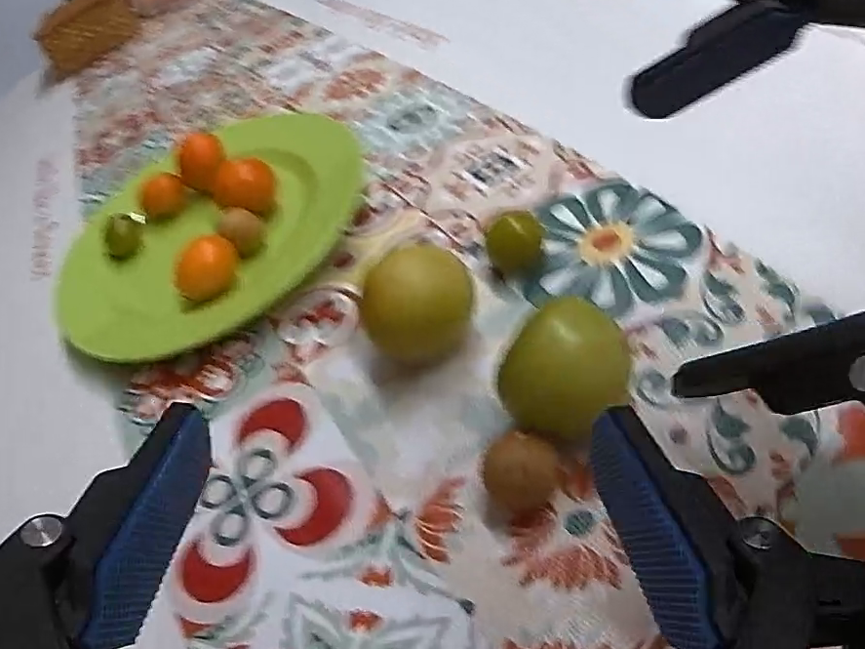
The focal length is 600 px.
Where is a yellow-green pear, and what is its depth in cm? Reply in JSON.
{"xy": [417, 303], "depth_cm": 22.6}
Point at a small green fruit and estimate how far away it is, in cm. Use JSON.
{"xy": [122, 237], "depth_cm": 36.7}
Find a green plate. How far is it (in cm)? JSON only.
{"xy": [298, 163], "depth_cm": 38.7}
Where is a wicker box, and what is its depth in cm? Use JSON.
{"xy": [85, 25], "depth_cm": 81.4}
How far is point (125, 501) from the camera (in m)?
0.083
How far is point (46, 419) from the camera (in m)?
0.298
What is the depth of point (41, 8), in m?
1.586
